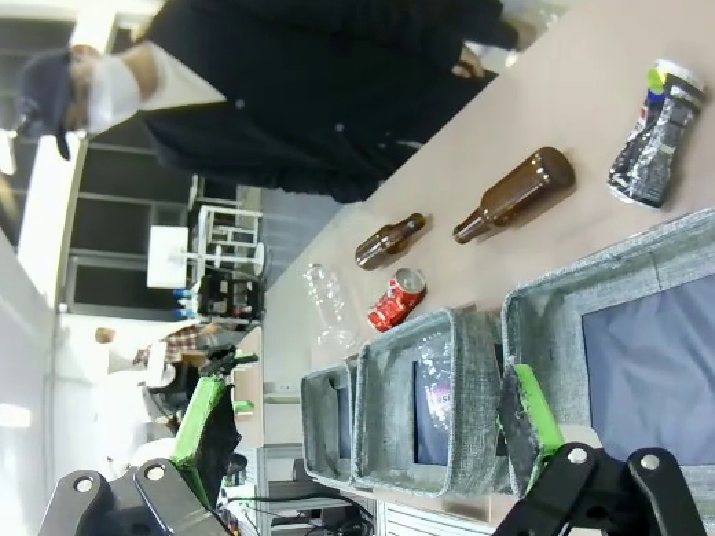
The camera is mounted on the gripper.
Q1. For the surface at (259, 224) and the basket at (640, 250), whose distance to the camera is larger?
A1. the surface at (259, 224)

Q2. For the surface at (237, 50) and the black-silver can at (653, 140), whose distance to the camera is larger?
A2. the surface at (237, 50)

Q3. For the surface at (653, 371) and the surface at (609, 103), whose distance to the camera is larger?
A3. the surface at (609, 103)

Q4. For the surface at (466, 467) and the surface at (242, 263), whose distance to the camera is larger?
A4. the surface at (242, 263)

